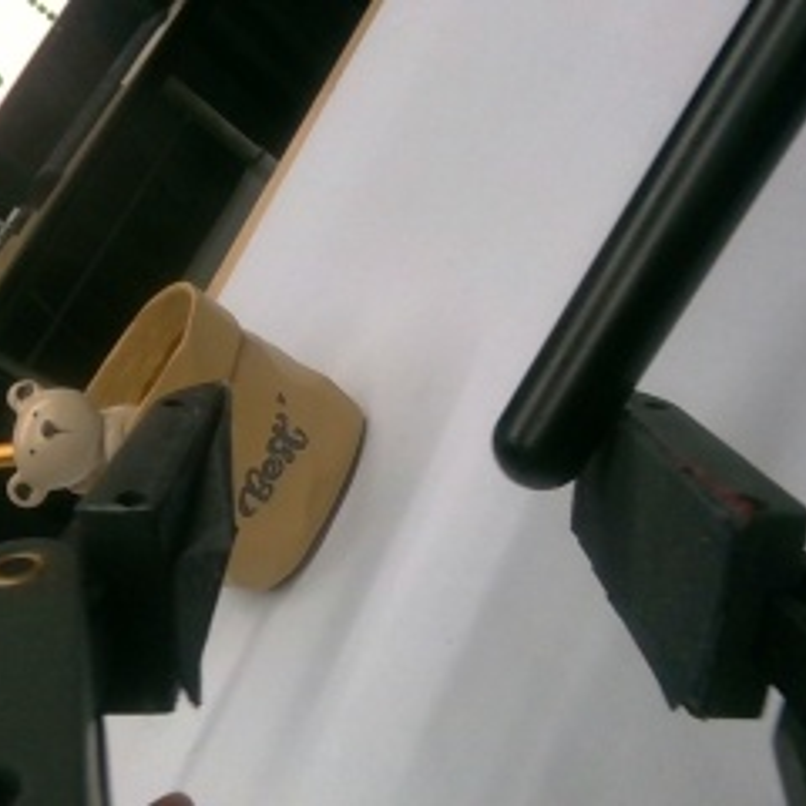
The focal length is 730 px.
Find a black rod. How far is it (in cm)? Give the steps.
Pixel: (794, 35)
Edges: (633, 200), (718, 254)
Span in the image = sqrt((718 - 633)**2 + (254 - 200)**2) = 101 px
Actual span ~ 1.1 cm
Distance = focal length * actual span / span in the image = 730 * 1.1 / 101 = 8.0 cm
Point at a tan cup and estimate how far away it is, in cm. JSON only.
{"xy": [186, 344], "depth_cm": 21.6}
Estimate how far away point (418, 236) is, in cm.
30.1
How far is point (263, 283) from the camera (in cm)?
41.0
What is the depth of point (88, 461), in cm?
20.4
